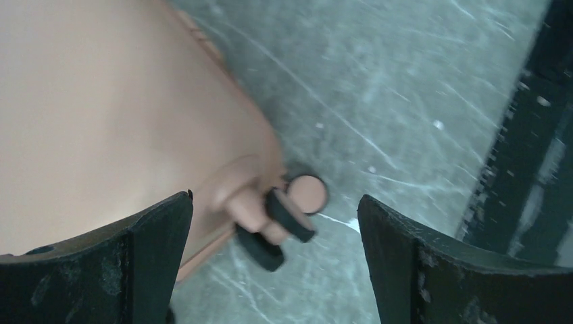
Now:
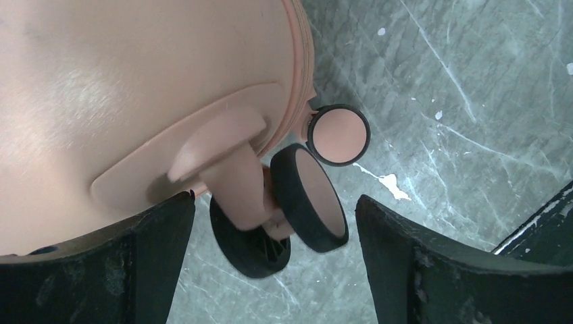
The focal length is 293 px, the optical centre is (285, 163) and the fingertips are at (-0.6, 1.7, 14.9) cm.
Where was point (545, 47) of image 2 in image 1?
[417, 116]
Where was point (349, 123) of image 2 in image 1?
[312, 184]
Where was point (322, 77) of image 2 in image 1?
[288, 161]
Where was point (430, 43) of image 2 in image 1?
[351, 126]
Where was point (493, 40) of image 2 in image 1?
[388, 118]
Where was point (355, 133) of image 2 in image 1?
[317, 190]
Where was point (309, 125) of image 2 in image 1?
[285, 191]
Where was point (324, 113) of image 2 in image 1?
[293, 182]
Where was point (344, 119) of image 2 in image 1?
[307, 183]
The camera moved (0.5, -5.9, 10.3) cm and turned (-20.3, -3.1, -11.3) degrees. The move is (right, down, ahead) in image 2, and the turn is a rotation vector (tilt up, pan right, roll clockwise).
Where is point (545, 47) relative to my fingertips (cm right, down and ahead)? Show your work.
Same point in image 1: (417, 116)
Lens distortion: small
With the camera's turn undone = (417, 116) rotated by (20.3, 3.1, 11.3) degrees = (472, 30)
Parallax in x = 472 - 545 = -73 px
Pixels from centre = 472 - 285 = 187 px
Depth = (focal length * move right - pixels from centre * move ahead) / parallax = (293 * 0.5 - 187 * 10.3) / (-73) = (146.5 - 1926.1) / (-73) = -1779.6 / (-73) = 24.4 cm
Right of the camera ~ 22.0 cm
Down from the camera ~ -9.8 cm
Offset = (right, down, depth) - fingertips = (22.0, -9.8, 24.4) - (-0.6, 1.7, 14.9) = (22.6, -11.5, 9.5) cm
Would the fingertips close on that exact spot? no
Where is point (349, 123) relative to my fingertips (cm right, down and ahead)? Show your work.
Same point in image 1: (312, 184)
Lens distortion: small
With the camera's turn undone = (312, 184) rotated by (20.3, 3.1, 11.3) degrees = (335, 85)
Parallax in y = 85 - 123 = -38 px
Pixels from centre = 85 - 163 = -78 px
Depth = (focal length * move down - pixels from centre * move ahead) / parallax = (293 * (-5.9) - (-78) * 10.3) / (-38) = (-1728.7 - (-803.4)) / (-38) = -925.3 / (-38) = 24.3 cm
Right of the camera = (x - centre x) * depth / focal length = (349 - 285) * 24.3 / 293 = 5.3 cm
Down from the camera = (y - centre y) * depth / focal length = (123 - 163) * 24.3 / 293 = -3.3 cm
Offset = (right, down, depth) - fingertips = (5.3, -3.3, 24.3) - (-0.6, 1.7, 14.9) = (5.9, -5.0, 9.4) cm
Would the fingertips close on that exact spot? no
